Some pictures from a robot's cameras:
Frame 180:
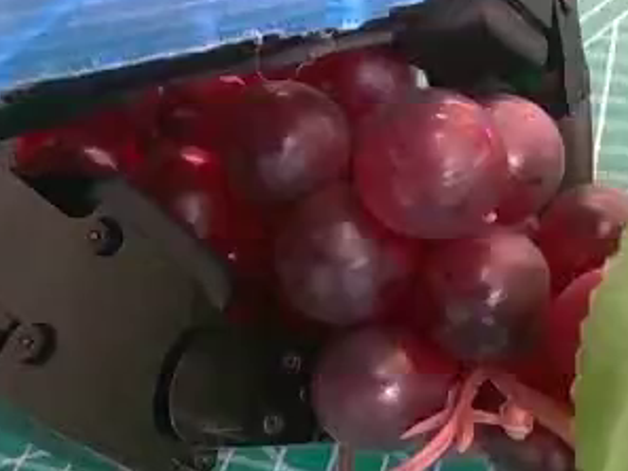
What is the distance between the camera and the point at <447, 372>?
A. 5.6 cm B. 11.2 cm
B.
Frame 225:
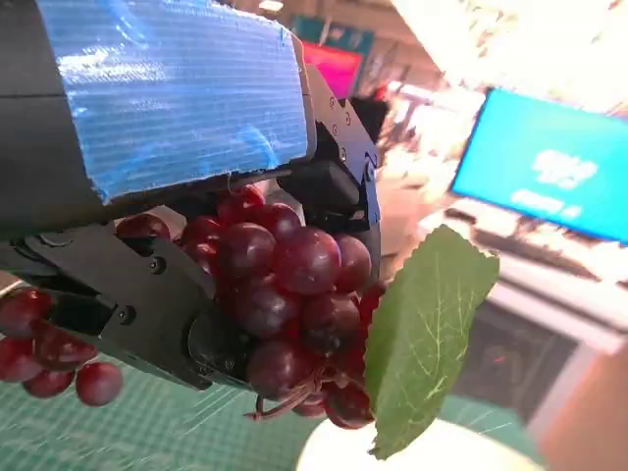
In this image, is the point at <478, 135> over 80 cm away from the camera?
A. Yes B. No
A.
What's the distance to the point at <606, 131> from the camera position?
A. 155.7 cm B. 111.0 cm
B.
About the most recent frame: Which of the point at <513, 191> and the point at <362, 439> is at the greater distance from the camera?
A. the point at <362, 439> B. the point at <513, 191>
B.
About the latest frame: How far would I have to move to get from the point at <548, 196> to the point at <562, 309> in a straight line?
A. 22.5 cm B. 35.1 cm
B.
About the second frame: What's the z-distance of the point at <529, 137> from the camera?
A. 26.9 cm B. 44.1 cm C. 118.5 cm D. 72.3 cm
C.
